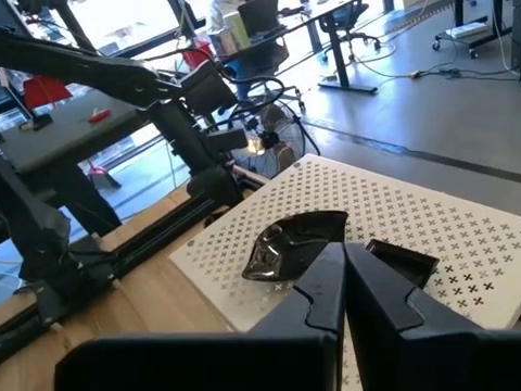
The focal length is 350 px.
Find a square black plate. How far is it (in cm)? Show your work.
Pixel: (414, 264)
Opposite edges: (372, 240), (430, 274)
Size in the image = sqrt((430 - 372)^2 + (274 - 240)^2) = 67 px
Actual size: about 5.7 cm
Distance = focal length * actual size / size in the image = 350 * 5.7 / 67 = 29.8 cm
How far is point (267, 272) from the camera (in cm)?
30.5
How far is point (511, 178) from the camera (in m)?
1.811
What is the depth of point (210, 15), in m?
2.510
